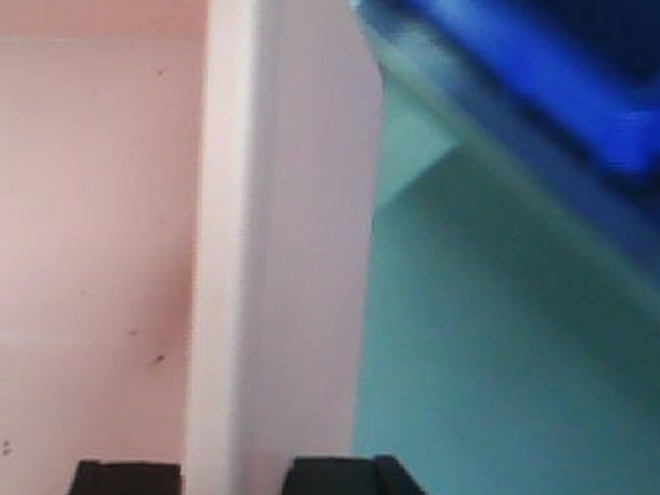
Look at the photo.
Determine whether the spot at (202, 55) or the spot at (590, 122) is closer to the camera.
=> spot at (202, 55)
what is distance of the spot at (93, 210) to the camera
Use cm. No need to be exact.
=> 19
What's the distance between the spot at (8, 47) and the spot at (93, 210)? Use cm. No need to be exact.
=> 4
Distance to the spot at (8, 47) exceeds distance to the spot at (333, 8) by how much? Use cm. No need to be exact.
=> 6
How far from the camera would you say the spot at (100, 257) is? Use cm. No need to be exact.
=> 19
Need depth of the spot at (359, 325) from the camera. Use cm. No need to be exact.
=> 21
